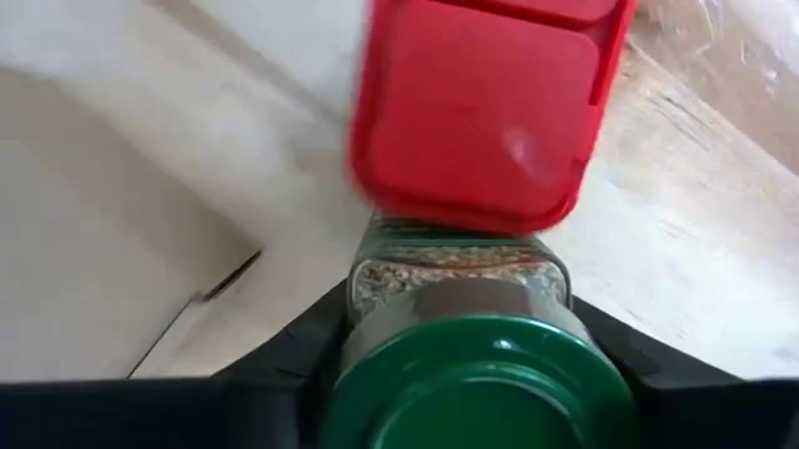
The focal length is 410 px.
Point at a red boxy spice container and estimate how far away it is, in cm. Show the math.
Location: (487, 76)
Opposite edges: (360, 84), (600, 122)
Apparent size = √((600 - 360)² + (122 - 84)²) = 243 px
Real size ≈ 4.6 cm
Distance from the camera = focal length × real size / apparent size = 410 × 4.6 / 243 = 7.8 cm
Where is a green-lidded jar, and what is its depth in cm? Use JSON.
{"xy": [478, 369], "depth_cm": 5.7}
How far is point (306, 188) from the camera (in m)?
0.16
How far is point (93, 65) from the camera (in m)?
0.15
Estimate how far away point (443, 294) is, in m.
0.07
